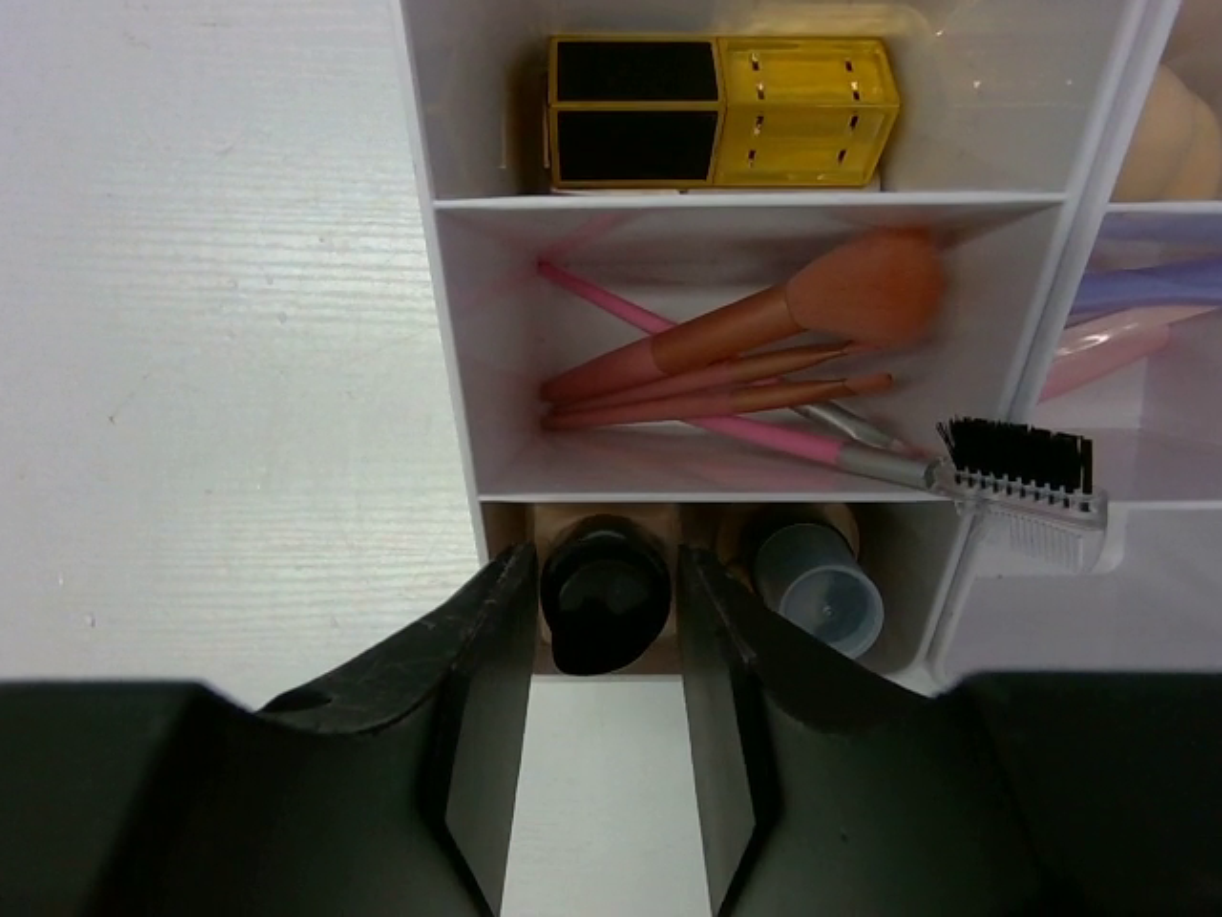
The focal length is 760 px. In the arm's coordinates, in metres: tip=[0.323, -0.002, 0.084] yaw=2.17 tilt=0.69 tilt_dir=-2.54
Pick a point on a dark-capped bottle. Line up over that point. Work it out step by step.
Dark-capped bottle: at (608, 597)
Spot straight below the gripper: (604, 560)
Error right in the picture: about 0.002 m
Error up in the picture: about -0.001 m
Picture right, in the arm's axes = (cos(yaw), sin(yaw)) = (cos(2.17), sin(2.17)) = (-0.564, 0.826)
Picture up, in the arm's axes = (-sin(yaw), cos(yaw)) = (-0.826, -0.564)
Move = error right * picture right + error up * picture up = 0.002 * (-0.564, 0.826) + (-0.001) * (-0.826, -0.564) = (0.000, 0.002) m
Target = tip + move = (0.323, -0.002) + (0.000, 0.002) = (0.323, 0.000) m
Length of the move = sqrt(0.000^2 + 0.002^2) = 0.002 m
Already lined up (within 0.02 m)? 0.002 < 0.02, so yes
